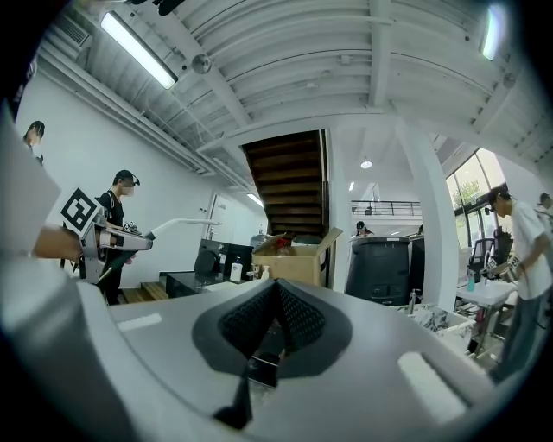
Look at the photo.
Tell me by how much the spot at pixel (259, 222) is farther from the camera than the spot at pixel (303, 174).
9.1 ft

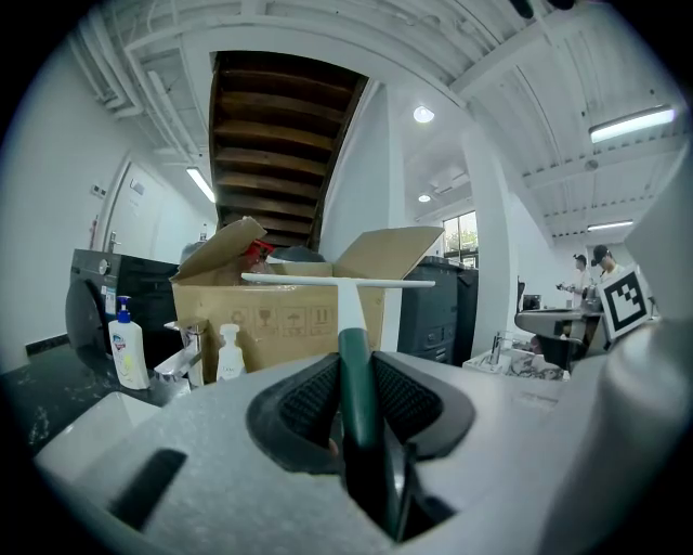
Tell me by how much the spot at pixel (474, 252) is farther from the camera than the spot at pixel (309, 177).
10.9 ft

